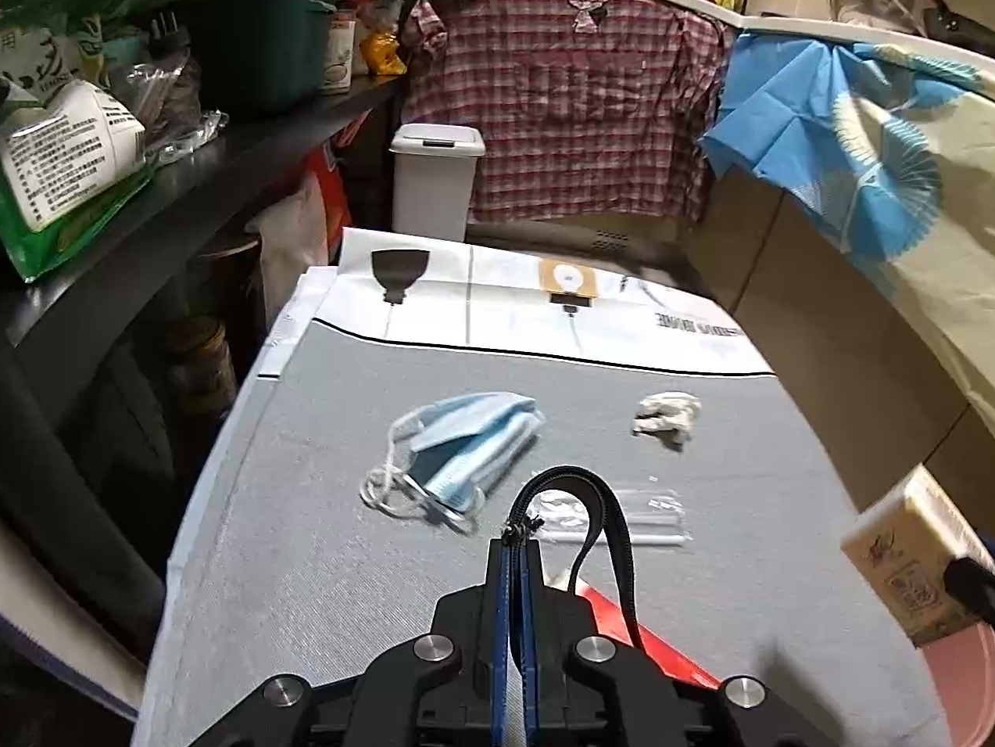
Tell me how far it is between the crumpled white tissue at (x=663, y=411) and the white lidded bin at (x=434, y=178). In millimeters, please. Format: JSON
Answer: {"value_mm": 796}
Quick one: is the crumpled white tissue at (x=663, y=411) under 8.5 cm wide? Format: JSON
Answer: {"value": true}
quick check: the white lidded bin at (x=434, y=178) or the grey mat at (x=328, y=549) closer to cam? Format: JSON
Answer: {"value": "grey mat"}
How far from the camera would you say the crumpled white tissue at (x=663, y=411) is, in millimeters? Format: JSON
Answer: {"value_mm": 350}
